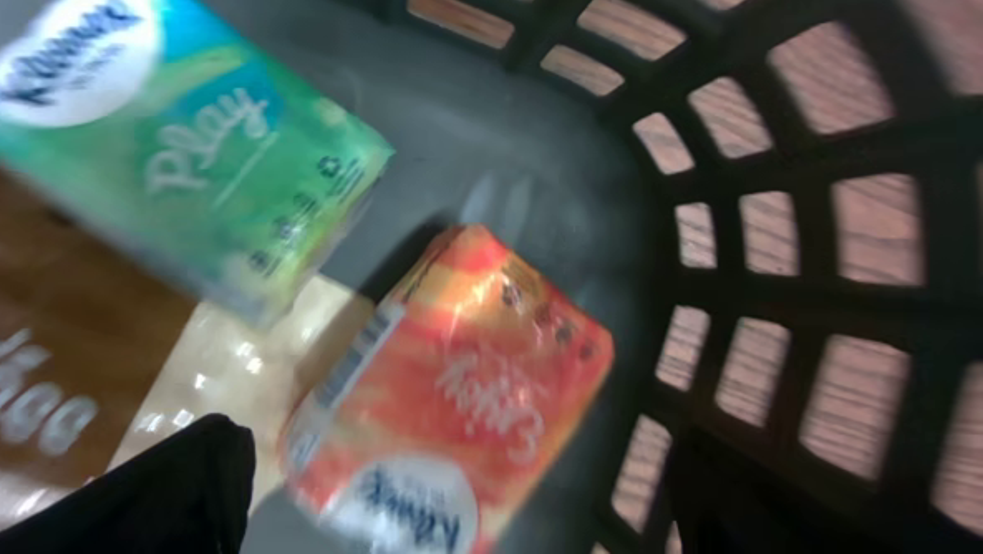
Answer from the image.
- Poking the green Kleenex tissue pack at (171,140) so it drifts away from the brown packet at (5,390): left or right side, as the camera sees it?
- Left.
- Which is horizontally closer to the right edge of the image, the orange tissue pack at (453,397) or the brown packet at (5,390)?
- The orange tissue pack.
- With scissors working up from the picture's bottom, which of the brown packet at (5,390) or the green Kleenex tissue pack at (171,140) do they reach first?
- The brown packet.
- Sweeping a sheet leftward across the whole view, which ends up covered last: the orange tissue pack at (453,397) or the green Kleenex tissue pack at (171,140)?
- The green Kleenex tissue pack.
